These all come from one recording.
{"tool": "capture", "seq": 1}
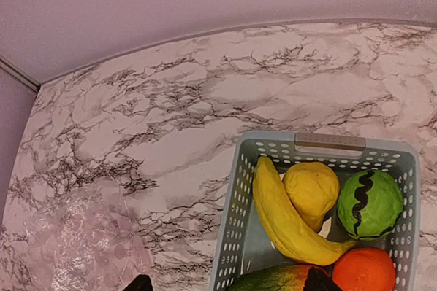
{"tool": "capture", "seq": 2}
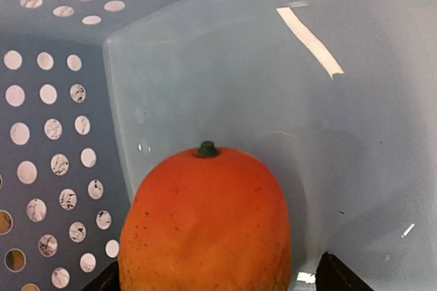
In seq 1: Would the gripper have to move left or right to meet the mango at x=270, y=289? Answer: right
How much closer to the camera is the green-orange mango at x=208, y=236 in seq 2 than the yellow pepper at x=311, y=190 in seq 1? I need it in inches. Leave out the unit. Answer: 7.5
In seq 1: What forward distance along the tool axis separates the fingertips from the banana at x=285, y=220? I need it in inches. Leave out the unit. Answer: 5.4
